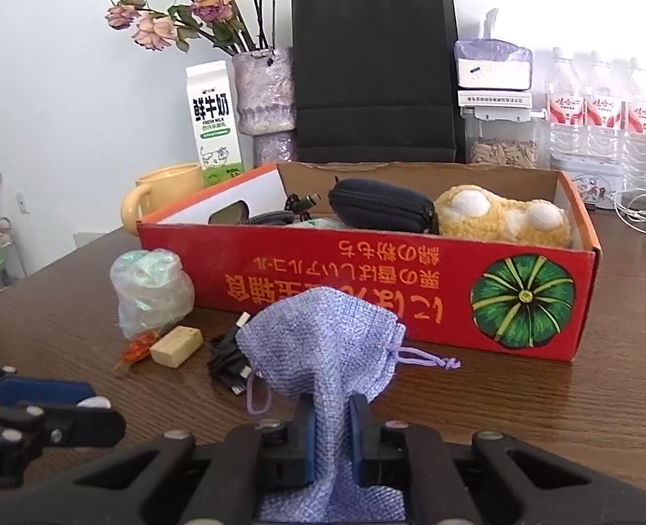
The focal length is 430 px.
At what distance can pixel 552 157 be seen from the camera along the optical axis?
20.71 inches

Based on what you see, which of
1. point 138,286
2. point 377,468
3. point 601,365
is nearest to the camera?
point 377,468

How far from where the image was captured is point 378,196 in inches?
10.69

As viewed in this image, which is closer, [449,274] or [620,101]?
[449,274]

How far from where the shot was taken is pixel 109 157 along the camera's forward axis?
3.526 ft

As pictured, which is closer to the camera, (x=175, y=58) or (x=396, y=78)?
(x=396, y=78)

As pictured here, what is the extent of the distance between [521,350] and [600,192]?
0.393 metres

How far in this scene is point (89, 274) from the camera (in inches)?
17.48

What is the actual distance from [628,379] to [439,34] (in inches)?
19.87

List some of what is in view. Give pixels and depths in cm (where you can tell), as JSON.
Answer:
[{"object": "purple drawstring pouch", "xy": [325, 343]}, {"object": "black case", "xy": [380, 213], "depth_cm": 27.1}, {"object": "yellow plush toy", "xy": [504, 222], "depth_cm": 26.3}, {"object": "red cardboard box", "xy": [366, 285]}]

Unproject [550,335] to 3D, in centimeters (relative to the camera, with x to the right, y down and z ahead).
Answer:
(12.9, 3.9, 21.6)

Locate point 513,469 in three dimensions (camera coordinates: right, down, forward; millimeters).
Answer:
(36, 38, 68)

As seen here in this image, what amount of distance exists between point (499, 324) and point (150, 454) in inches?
8.03

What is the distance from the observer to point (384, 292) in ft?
0.831

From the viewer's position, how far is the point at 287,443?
0.316ft

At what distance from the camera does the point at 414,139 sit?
1.976 ft

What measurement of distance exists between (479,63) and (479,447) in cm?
54.6

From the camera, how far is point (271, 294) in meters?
0.292
